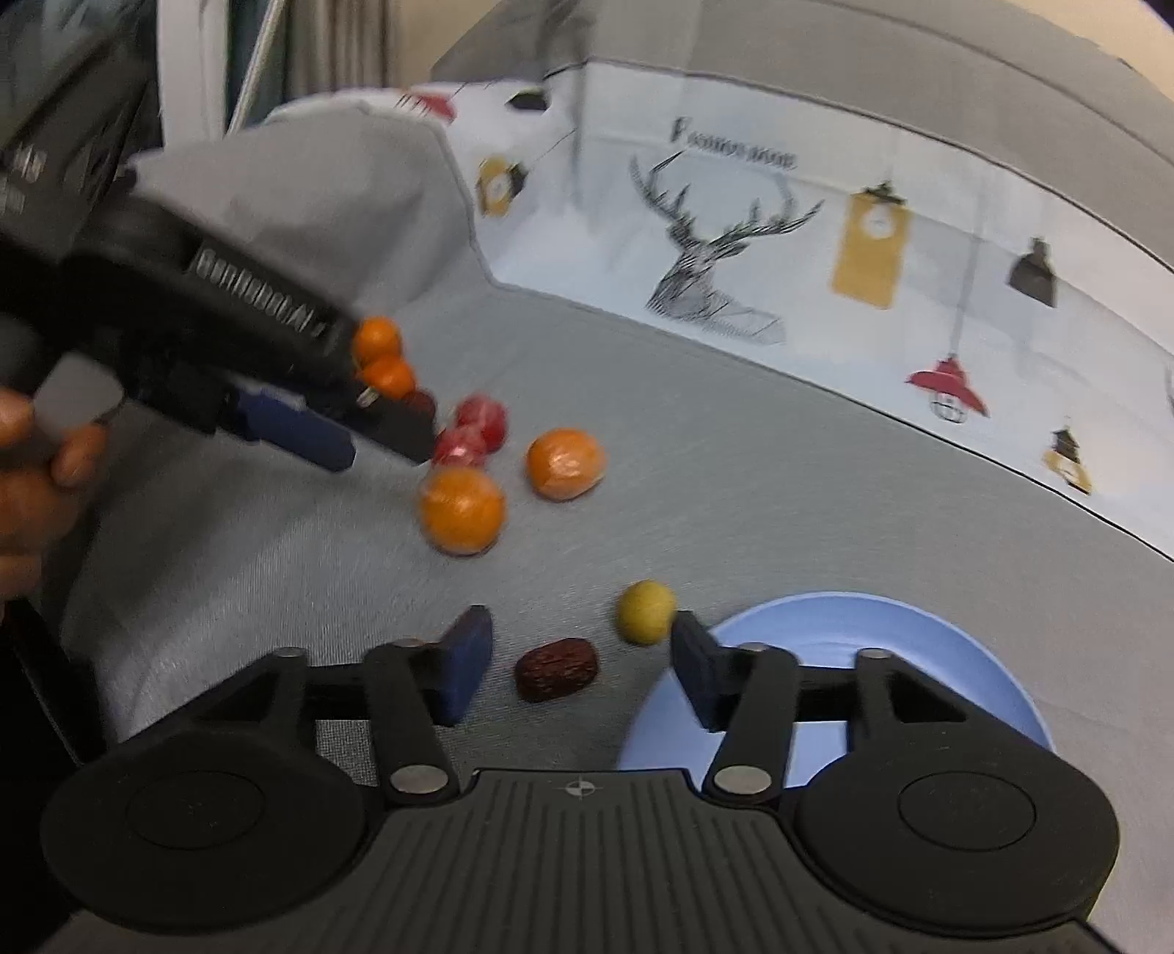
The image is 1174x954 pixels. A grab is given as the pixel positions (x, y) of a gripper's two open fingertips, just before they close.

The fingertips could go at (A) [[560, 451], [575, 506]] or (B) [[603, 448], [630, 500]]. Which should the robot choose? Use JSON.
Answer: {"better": "A", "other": "slips"}

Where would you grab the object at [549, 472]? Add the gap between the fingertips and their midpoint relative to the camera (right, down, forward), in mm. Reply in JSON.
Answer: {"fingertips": [[494, 478], [631, 472]], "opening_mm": 73, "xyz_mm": [-10, -9, 289]}

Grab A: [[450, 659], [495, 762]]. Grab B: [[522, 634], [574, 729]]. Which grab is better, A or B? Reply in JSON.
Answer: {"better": "B", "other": "misses"}

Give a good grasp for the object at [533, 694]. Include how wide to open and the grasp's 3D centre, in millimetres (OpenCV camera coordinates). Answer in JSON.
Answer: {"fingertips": [[536, 636], [577, 718]], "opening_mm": 40, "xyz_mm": [-11, 72, 208]}

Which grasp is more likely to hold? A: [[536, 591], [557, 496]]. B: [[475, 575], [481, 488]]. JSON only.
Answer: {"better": "B", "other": "misses"}

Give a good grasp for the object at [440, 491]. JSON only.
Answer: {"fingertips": [[390, 531], [537, 514]]}

